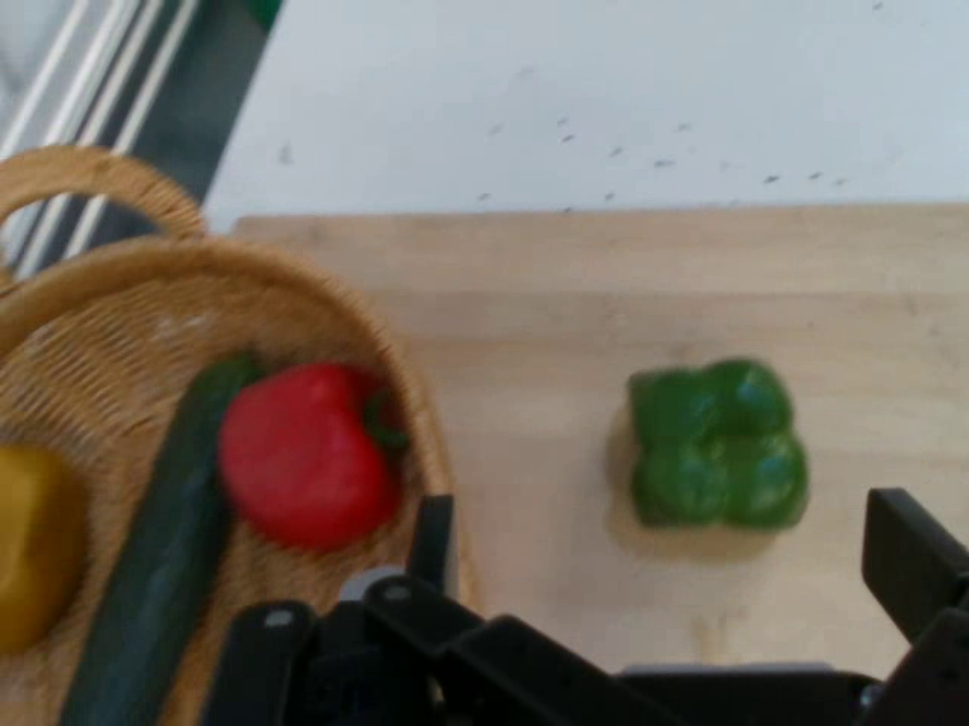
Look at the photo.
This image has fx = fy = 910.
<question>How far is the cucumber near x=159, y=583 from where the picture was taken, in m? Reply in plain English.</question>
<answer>Looking through the camera, the cucumber near x=159, y=583 is about 0.37 metres away.</answer>
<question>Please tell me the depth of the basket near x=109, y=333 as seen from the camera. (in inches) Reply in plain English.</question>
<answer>Relative to the camera, the basket near x=109, y=333 sits at a depth of 17 inches.</answer>
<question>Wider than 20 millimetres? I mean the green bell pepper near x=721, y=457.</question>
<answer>Yes.</answer>
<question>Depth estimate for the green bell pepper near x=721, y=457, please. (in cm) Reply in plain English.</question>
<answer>Seen from the camera, the green bell pepper near x=721, y=457 lies at a depth of 31 centimetres.</answer>
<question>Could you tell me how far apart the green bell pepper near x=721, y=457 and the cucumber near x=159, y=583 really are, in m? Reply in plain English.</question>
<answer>The vector from the green bell pepper near x=721, y=457 to the cucumber near x=159, y=583 has a length of 0.23 metres.</answer>
